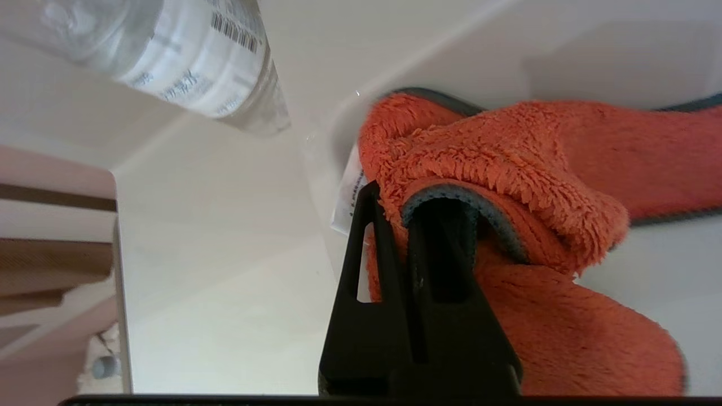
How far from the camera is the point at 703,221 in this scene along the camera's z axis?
152 mm

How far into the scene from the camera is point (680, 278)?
6.13 inches

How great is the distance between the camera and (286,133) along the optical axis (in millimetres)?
237

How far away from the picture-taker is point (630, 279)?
0.161m

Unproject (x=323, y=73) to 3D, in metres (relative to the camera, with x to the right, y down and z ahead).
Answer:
(-0.016, -0.057, 0.155)

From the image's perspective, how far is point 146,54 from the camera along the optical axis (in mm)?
147

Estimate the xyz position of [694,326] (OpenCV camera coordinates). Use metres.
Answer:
(0.138, 0.049, 0.151)

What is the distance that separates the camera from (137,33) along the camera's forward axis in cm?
14.1

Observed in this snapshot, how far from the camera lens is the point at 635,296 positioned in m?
0.160

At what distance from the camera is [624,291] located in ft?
0.530

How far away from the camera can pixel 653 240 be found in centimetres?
16.0
